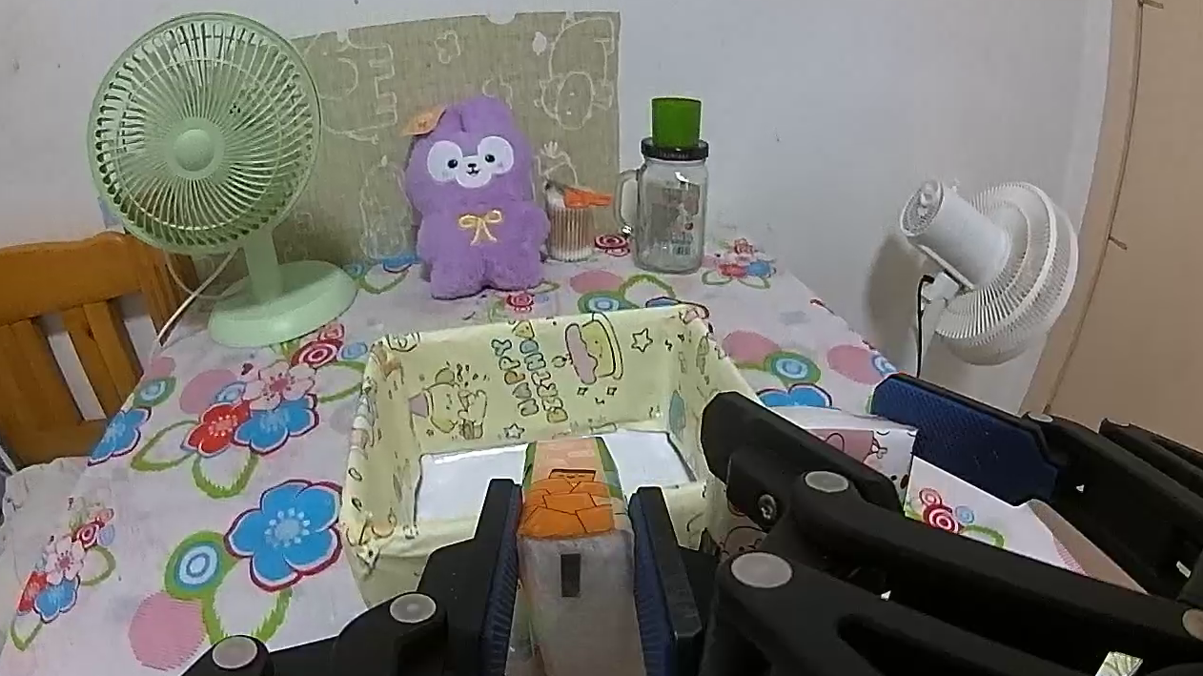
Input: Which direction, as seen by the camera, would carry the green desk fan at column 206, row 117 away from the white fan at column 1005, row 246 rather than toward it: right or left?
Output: left
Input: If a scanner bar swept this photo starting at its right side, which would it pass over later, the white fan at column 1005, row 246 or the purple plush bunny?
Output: the purple plush bunny
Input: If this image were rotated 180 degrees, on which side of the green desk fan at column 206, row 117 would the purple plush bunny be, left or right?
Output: left
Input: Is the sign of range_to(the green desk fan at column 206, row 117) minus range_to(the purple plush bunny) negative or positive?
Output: negative
